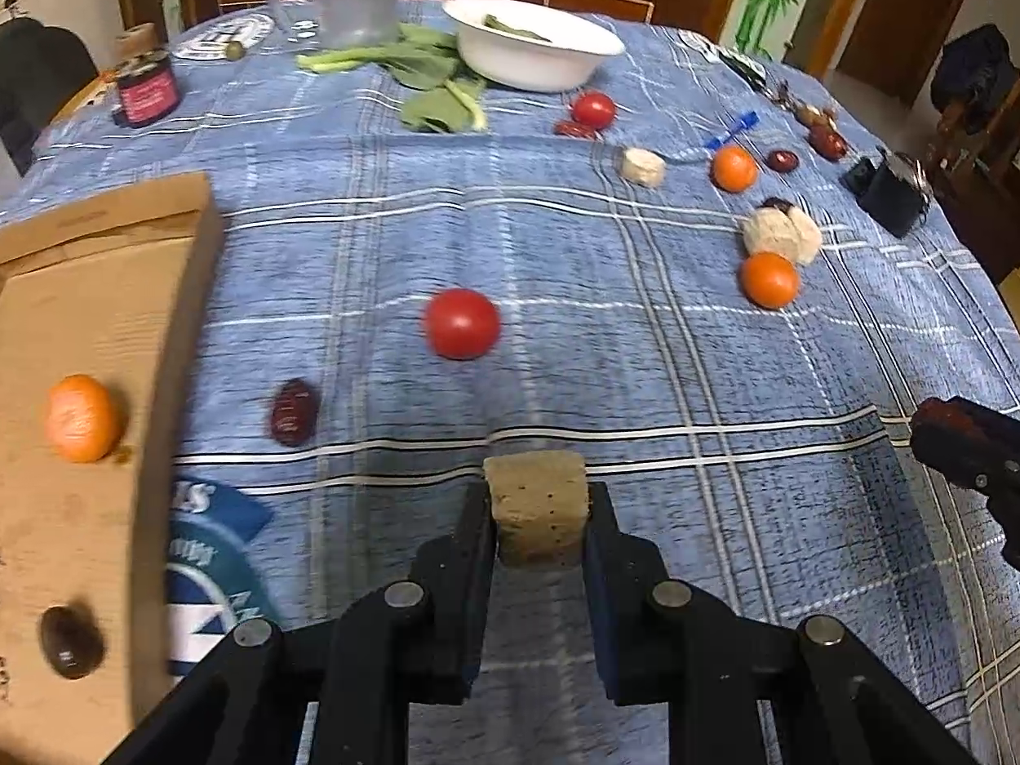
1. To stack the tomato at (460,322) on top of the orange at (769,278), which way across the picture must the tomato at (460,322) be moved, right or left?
right
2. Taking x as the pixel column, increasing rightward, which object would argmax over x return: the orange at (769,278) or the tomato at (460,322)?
the orange
